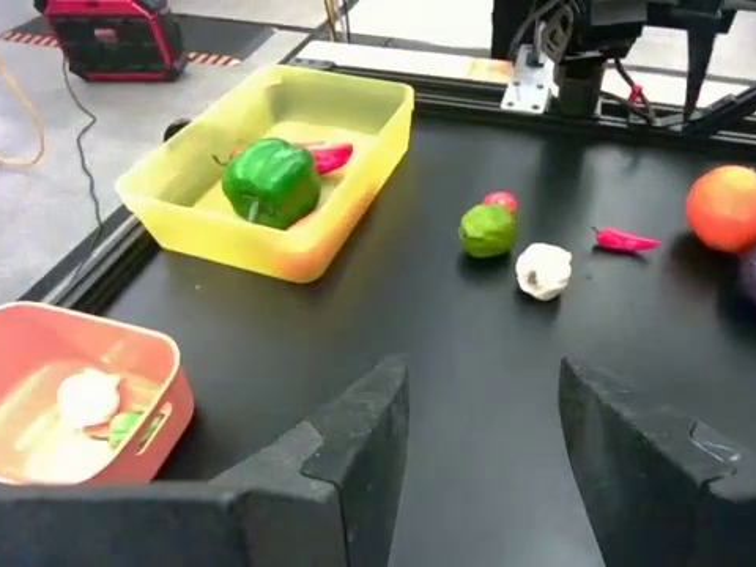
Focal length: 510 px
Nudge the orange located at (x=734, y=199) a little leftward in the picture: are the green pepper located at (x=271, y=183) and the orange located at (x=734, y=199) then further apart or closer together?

closer together

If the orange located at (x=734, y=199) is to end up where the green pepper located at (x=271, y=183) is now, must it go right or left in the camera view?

left

